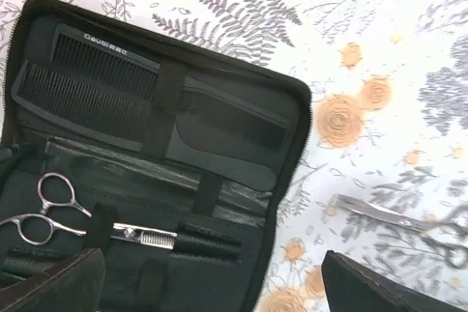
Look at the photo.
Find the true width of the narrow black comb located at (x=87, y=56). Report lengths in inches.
Approx. 1.1 in.
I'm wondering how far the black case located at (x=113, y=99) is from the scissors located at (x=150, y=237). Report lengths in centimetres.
Approx. 10.6 cm.
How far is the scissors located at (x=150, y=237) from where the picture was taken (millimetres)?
Approx. 297 mm.
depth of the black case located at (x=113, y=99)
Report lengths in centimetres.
Approx. 27.6 cm.
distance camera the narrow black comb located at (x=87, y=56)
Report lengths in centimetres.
Approx. 26.7 cm.
